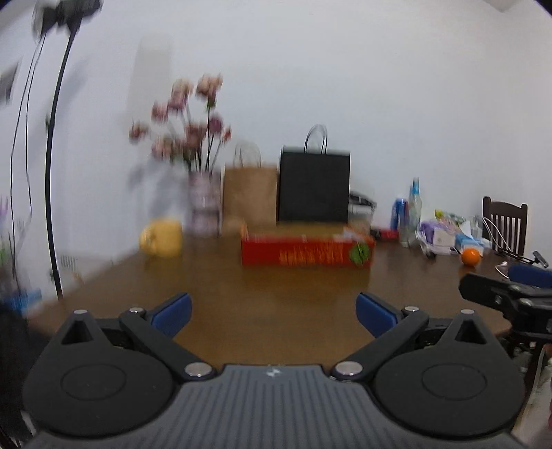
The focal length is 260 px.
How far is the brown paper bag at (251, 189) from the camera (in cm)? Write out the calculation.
Actual size ≈ 20.9 cm
Edges: (223, 188), (276, 190)
Apparent size = √((276 - 223)² + (190 - 188)²) = 53 px
Distance from the camera = focal length × actual size / apparent size = 260 × 20.9 / 53 = 102.5 cm
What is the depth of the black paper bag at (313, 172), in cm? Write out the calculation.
Actual size ≈ 25.5 cm
Edges: (279, 172), (349, 174)
Apparent size = √((349 - 279)² + (174 - 172)²) = 70 px
Distance from the camera = focal length × actual size / apparent size = 260 × 25.5 / 70 = 94.7 cm
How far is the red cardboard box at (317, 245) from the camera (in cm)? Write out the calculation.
Actual size ≈ 32.3 cm
Edges: (241, 244), (374, 246)
Apparent size = √((374 - 241)² + (246 - 244)²) = 133 px
Distance from the camera = focal length × actual size / apparent size = 260 × 32.3 / 133 = 63.1 cm
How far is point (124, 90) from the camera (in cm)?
92.0
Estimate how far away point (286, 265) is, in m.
0.60
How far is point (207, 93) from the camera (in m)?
0.66
